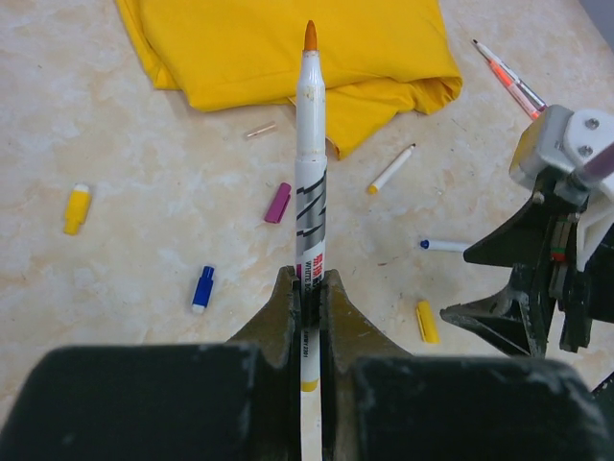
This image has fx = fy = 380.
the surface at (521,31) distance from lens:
0.54 m
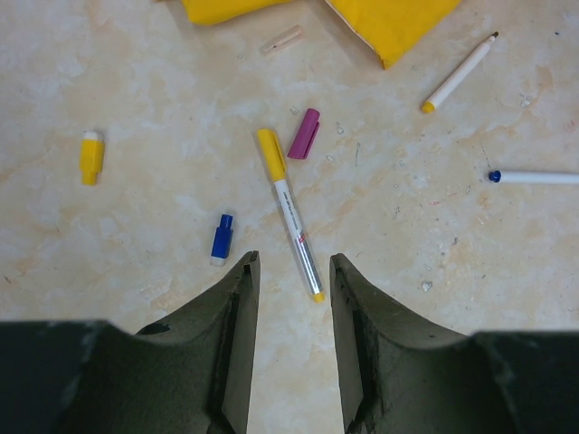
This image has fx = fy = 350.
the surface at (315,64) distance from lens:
0.28 m
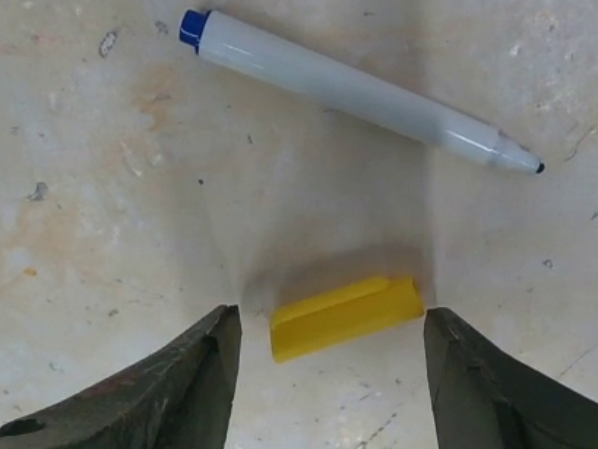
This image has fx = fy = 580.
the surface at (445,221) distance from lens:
0.14 m
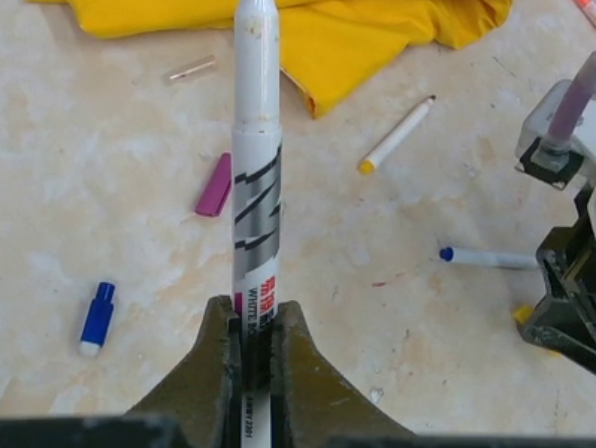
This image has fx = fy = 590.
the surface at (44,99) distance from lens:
0.33 m
